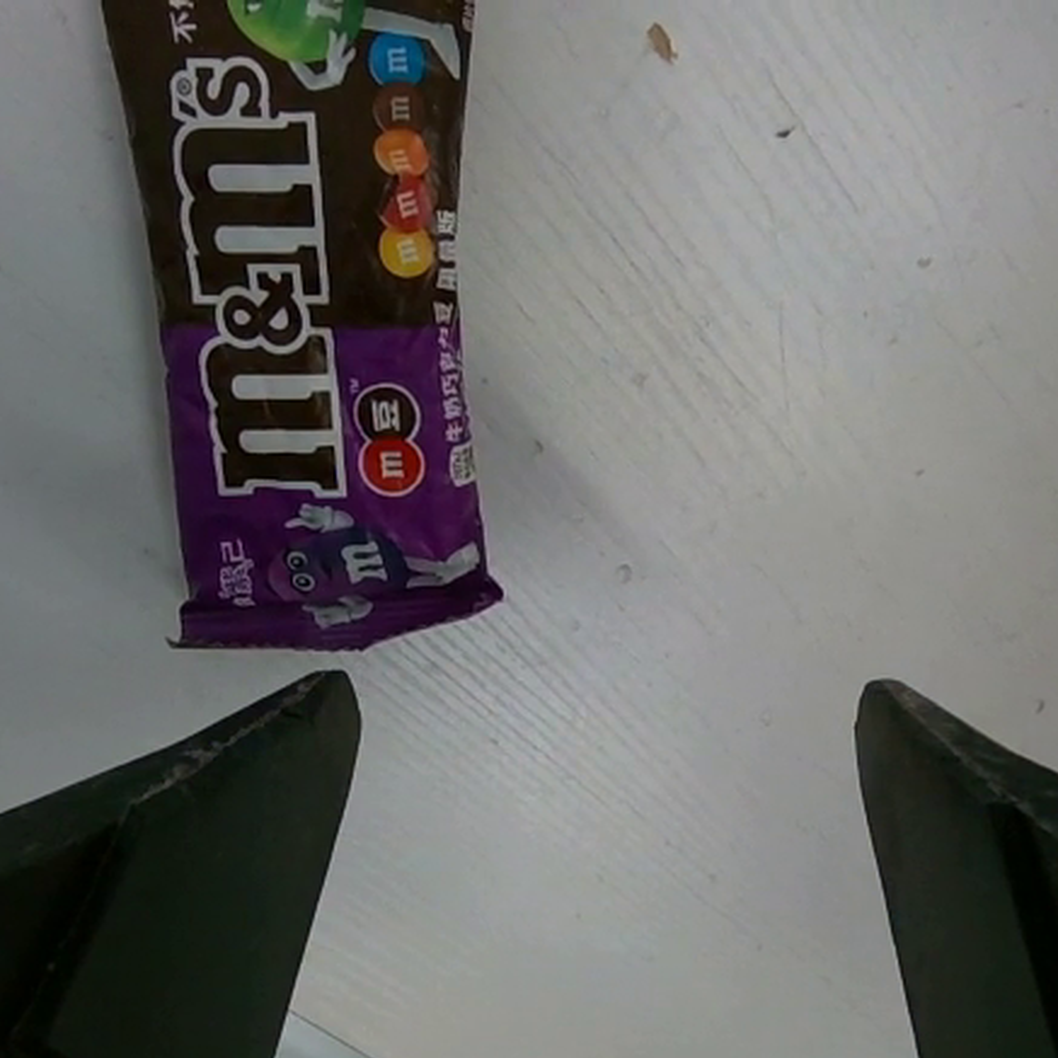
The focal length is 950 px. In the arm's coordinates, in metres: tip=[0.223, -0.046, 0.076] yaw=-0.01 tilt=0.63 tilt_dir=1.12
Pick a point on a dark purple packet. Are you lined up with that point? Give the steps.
Dark purple packet: at (296, 127)
Spot straight below the gripper: (526, 579)
Offset right in the image ≈ -0.038 m
Offset up in the image ≈ 0.087 m
Image right, in the arm's axes = (cos(yaw), sin(yaw)) = (cos(-0.01), sin(-0.01)) = (1.000, -0.010)
Image up, in the arm's axes = (-sin(yaw), cos(yaw)) = (0.010, 1.000)
Move = offset right × image right + offset up × image up = -0.038 × (1.000, -0.010) + 0.087 × (0.010, 1.000) = (-0.037, 0.087) m
Target = tip + move = (0.223, -0.046) + (-0.037, 0.087) = (0.186, 0.041) m
Distance to move = √((-0.037)² + 0.087²) = 0.095 m
Lined up (within 0.02 m)? 0.095 ≥ 0.02, so no
